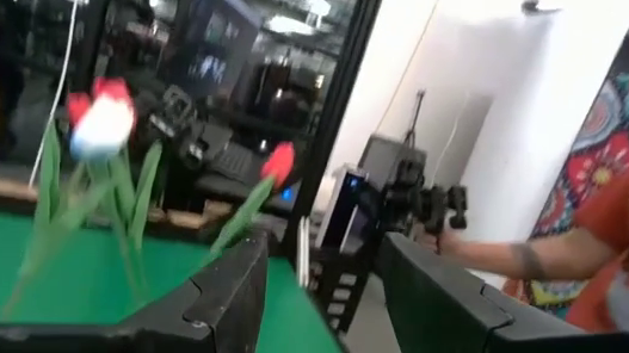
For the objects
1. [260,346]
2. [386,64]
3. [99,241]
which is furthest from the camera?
[386,64]

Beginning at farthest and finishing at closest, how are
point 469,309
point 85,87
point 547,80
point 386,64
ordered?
point 386,64 → point 547,80 → point 85,87 → point 469,309

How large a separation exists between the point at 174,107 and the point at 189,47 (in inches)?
20.26

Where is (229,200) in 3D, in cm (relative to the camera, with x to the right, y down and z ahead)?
(-25.2, 7.2, 113.0)

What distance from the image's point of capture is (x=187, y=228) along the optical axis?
35.06 inches

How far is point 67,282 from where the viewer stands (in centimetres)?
57.7

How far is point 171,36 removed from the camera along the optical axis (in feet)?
3.20

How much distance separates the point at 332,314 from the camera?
1004mm

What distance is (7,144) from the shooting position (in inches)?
119.11

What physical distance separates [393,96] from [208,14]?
2854 millimetres

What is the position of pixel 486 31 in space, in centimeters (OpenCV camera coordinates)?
(147.6, -125.1, 341.7)

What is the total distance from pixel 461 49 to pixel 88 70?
3.26m

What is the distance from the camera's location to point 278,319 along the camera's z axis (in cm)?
68.7

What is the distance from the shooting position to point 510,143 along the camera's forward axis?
319.4 centimetres

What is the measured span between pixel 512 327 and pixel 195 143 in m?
0.67

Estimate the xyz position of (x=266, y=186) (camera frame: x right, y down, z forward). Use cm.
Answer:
(-5.2, 1.1, 41.4)

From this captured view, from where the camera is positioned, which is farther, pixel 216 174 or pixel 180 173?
pixel 216 174

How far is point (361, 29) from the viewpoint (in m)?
0.82

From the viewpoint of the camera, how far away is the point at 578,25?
286.1 centimetres

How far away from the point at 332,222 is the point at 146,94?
5.629 ft

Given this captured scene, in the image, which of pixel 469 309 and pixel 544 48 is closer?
pixel 469 309

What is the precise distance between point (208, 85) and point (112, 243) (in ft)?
2.56

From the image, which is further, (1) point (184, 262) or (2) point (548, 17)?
(2) point (548, 17)
